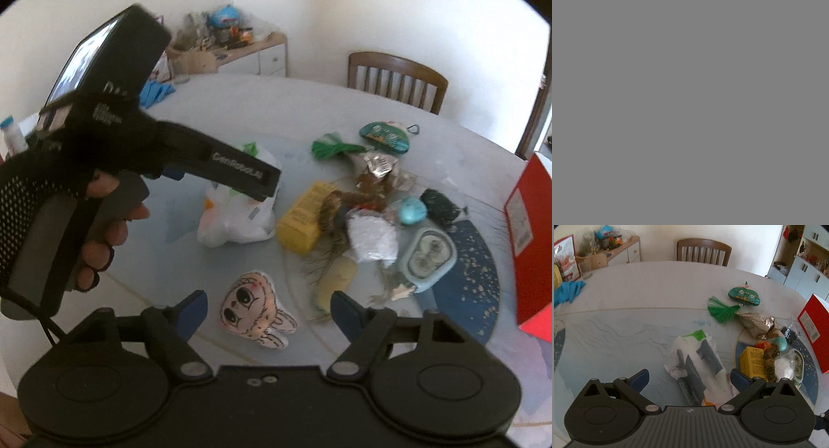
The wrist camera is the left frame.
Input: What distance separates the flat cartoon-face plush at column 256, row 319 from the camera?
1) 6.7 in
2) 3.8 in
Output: 1)
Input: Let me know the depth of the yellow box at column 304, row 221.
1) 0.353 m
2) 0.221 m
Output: 2)
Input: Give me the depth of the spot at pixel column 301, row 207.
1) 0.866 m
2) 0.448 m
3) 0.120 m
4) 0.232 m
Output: 4)
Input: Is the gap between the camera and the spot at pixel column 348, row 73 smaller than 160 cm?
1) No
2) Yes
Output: 2)
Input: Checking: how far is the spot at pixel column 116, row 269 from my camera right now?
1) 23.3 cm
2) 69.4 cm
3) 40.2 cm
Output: 1)
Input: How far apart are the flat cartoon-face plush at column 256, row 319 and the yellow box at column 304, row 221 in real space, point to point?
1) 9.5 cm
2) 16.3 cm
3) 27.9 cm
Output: 1)
